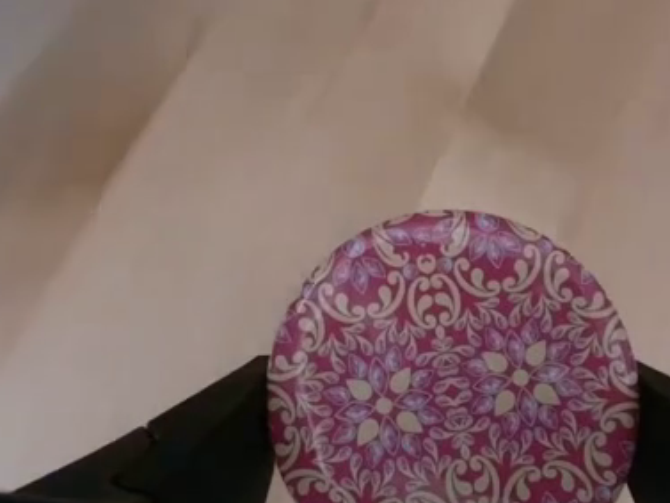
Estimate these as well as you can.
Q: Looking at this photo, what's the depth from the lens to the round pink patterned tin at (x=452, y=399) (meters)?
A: 0.089 m
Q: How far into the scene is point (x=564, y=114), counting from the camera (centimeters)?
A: 20.0 cm
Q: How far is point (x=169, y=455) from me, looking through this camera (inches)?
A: 2.7 in
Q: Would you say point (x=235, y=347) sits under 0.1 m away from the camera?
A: no
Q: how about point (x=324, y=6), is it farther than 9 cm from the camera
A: yes
